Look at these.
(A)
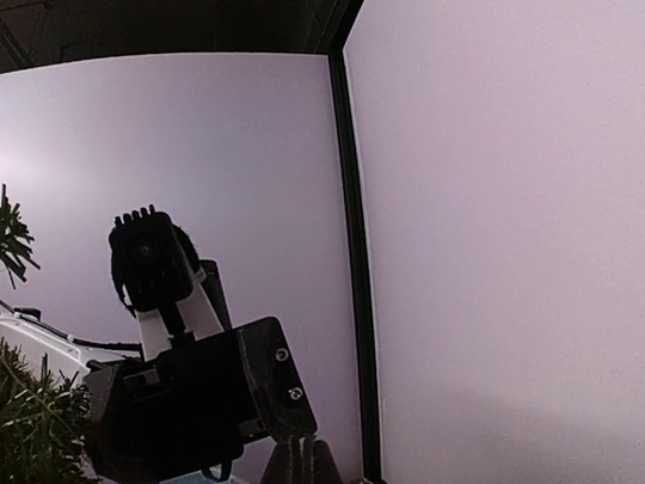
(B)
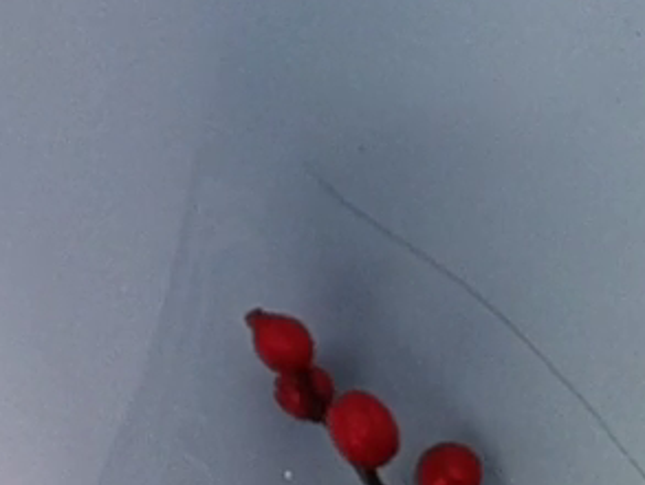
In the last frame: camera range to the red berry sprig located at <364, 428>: 92 mm.
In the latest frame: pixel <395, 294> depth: 97 mm.
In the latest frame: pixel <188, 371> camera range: 100 mm.
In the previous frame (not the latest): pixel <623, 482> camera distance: 228 mm.
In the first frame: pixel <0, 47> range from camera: 2173 mm.
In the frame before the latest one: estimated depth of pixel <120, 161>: 752 mm.
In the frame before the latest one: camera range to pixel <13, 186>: 682 mm.
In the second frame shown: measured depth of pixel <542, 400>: 96 mm.
